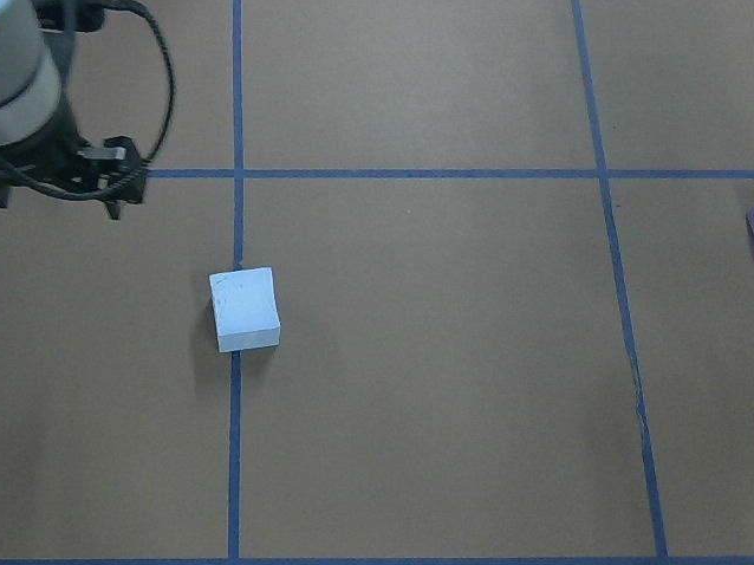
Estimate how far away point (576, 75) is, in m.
0.946
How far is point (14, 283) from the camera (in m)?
0.854
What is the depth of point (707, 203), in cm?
89.5
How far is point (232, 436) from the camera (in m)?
0.797
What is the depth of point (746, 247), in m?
0.874
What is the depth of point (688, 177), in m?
0.897
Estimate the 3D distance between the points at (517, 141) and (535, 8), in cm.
18.3
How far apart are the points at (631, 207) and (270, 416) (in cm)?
45.3
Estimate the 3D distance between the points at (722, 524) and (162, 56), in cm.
75.1
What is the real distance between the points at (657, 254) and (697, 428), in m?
0.182
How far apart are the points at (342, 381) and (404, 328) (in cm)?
8.6
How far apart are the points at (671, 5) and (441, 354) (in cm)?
52.8
